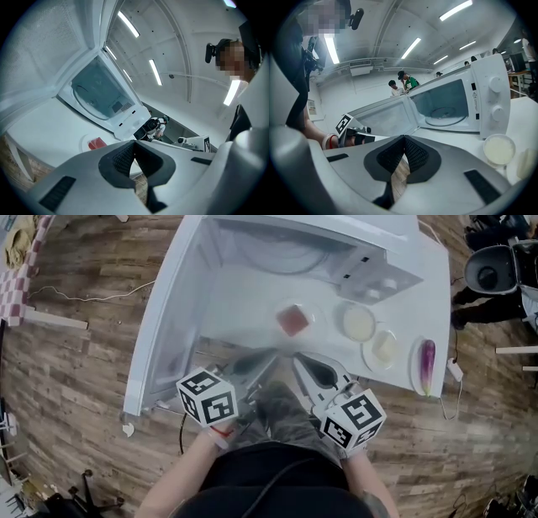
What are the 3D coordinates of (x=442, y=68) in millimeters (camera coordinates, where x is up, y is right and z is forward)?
(2986, 3027, 4190)

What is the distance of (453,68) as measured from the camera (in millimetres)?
3541

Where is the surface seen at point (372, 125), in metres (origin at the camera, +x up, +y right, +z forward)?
(-0.099, -0.152, 0.276)

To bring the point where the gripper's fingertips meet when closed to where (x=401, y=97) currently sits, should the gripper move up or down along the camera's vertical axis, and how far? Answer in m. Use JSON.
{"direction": "up", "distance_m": 0.093}

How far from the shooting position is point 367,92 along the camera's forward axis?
9.042 ft

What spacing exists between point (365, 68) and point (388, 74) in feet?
4.67

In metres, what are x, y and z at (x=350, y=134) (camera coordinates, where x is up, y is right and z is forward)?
(-0.077, -0.138, 0.125)

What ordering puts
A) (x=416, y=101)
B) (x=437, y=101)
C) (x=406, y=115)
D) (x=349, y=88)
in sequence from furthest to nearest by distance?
(x=349, y=88)
(x=437, y=101)
(x=416, y=101)
(x=406, y=115)

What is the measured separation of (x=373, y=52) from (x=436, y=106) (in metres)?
3.37

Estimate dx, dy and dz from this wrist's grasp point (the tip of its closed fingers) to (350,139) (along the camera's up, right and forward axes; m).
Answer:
(-0.037, -0.136, 0.019)

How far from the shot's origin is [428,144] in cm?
7.0

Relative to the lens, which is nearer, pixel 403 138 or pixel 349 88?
pixel 403 138

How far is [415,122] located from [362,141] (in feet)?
1.03

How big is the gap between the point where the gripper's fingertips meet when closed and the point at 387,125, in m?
0.23

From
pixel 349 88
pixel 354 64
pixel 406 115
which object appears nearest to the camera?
pixel 406 115

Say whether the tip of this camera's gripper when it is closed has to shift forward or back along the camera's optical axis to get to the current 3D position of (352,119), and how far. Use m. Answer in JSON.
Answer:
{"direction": "forward", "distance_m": 0.038}

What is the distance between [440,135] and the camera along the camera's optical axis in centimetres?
26.1

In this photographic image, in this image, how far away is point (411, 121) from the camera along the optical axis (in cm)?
37.8

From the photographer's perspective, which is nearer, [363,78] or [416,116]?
[416,116]

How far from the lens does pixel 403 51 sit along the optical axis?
2.97 meters

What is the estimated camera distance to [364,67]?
2.25 meters

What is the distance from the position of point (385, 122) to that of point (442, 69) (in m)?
5.81

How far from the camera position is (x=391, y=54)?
9.607ft

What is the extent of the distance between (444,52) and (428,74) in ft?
7.12

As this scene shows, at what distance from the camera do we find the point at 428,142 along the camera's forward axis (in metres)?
0.07

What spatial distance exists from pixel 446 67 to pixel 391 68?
4083 millimetres

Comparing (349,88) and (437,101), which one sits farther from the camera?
(349,88)
